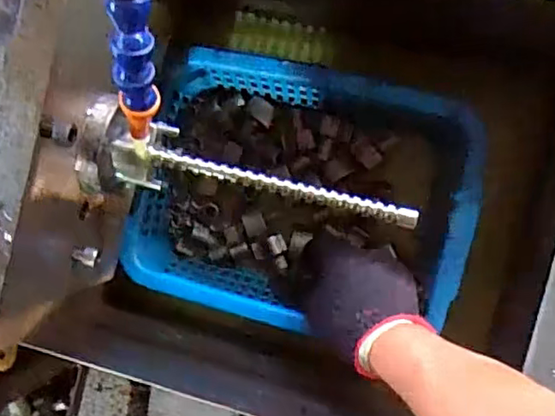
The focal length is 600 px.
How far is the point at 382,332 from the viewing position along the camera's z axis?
478mm

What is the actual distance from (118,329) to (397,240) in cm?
29.7

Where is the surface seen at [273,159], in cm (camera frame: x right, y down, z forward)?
(-0.4, -5.3, 64.8)

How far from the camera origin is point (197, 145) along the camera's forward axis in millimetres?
653

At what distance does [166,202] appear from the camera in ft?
2.13

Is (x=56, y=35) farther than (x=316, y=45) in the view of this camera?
No

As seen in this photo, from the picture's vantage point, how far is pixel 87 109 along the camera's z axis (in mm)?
425

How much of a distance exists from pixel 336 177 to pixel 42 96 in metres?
0.34

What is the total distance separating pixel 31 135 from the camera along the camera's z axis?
0.36 m

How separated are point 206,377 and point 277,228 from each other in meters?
0.18

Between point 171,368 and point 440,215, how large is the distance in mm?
304

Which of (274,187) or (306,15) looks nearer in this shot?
(274,187)

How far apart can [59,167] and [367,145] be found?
335mm

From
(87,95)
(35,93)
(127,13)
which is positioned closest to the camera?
(127,13)

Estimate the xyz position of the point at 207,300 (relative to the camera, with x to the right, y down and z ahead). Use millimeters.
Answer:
(-70, 92, 591)

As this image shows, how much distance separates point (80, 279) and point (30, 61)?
0.22 m

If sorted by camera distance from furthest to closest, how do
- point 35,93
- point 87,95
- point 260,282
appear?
point 260,282 → point 87,95 → point 35,93

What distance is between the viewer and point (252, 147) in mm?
653

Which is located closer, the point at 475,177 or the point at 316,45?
the point at 475,177

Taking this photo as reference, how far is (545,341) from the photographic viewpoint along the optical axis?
510 millimetres

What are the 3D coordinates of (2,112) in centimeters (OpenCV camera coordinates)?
(-17.2, -6.0, 36.6)

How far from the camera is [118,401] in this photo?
4.361ft

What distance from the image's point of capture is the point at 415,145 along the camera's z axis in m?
0.62
